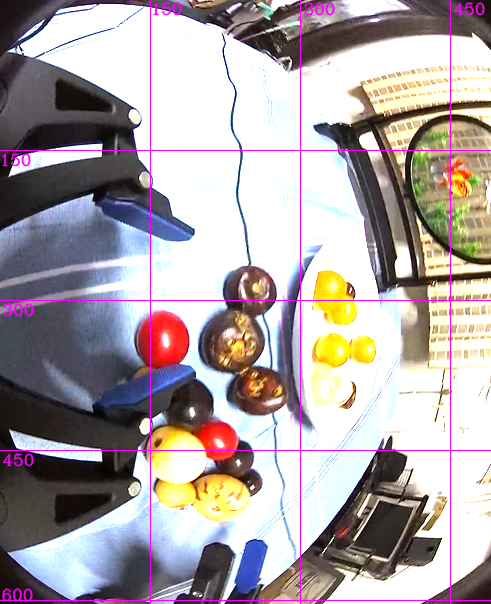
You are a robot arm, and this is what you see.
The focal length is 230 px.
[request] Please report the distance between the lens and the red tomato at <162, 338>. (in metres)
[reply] 0.112
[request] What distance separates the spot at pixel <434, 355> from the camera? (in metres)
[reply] 0.763
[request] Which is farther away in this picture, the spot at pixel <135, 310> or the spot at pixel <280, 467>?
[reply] spot at pixel <280, 467>
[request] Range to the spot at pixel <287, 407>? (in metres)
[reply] 0.216
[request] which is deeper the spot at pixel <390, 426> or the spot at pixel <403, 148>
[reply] spot at pixel <390, 426>
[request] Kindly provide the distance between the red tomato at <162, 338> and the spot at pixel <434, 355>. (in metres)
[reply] 1.084
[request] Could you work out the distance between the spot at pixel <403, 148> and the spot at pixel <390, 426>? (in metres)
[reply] 1.441
